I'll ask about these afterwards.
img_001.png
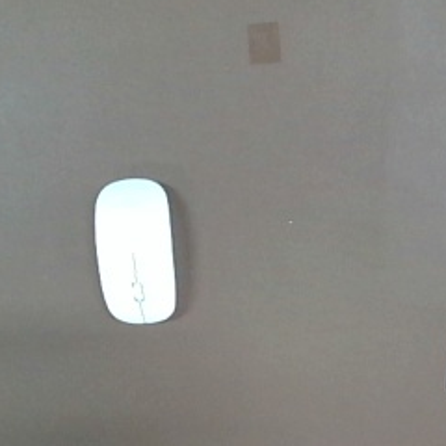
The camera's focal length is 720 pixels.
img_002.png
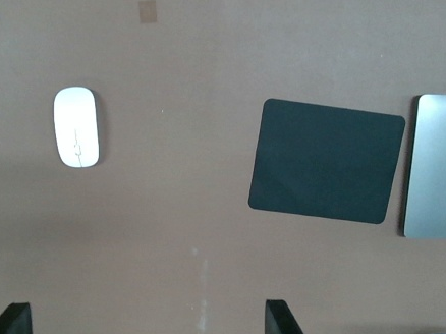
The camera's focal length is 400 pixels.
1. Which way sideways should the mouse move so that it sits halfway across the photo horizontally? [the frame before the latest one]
right
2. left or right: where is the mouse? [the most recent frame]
left
